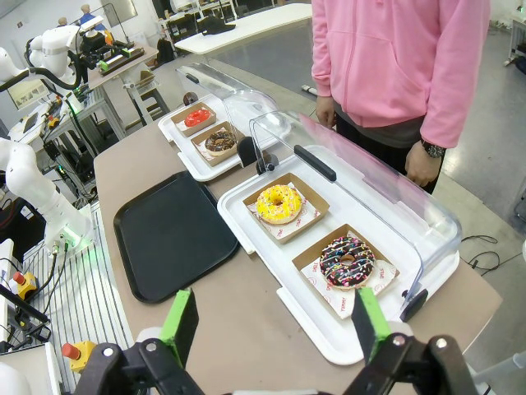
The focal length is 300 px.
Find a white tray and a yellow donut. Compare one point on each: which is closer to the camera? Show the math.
White tray: at (333, 333), depth: about 43.2 cm
Yellow donut: at (278, 205), depth: about 61.6 cm
Comparison: 43.2 < 61.6
Closer: white tray
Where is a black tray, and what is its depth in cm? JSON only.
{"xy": [174, 238], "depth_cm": 65.7}
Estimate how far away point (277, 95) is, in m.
2.671
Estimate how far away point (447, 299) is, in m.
0.418
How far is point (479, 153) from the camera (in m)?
1.616
